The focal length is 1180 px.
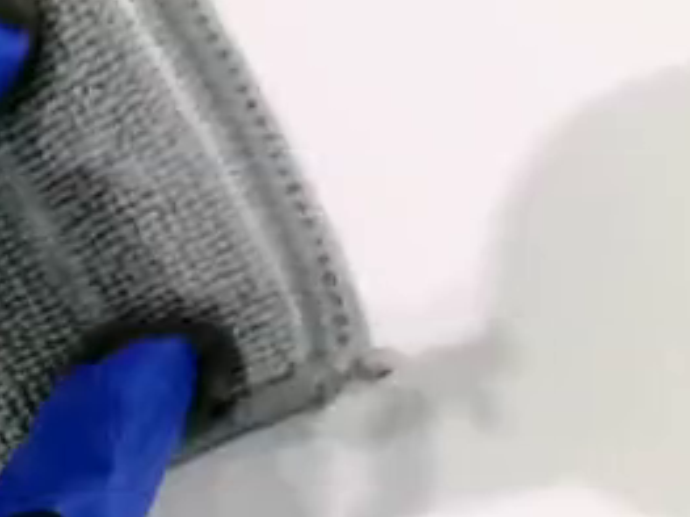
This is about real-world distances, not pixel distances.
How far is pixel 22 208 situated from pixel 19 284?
11 millimetres

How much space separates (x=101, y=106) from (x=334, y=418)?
4.8cm

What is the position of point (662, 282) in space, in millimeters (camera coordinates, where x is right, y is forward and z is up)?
(35, 135, -3)

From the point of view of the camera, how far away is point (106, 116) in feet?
0.468

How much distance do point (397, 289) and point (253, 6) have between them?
3.7 centimetres

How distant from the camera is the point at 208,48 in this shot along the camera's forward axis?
138 millimetres

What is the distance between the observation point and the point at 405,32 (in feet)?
0.439

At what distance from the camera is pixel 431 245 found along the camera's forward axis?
140 millimetres

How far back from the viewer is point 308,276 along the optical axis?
0.470ft

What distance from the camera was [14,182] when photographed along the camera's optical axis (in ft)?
0.491

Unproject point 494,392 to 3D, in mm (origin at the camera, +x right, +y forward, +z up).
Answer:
(18, 143, -16)

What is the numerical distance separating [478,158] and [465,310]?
0.018 m

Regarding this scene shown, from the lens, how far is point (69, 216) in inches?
5.86

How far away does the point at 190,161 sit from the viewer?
0.142 metres

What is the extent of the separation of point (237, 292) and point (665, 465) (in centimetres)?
5.4

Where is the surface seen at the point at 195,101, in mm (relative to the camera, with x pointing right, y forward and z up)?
(-18, 139, 19)

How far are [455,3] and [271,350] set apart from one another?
4.8cm

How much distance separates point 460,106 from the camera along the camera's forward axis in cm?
13.5
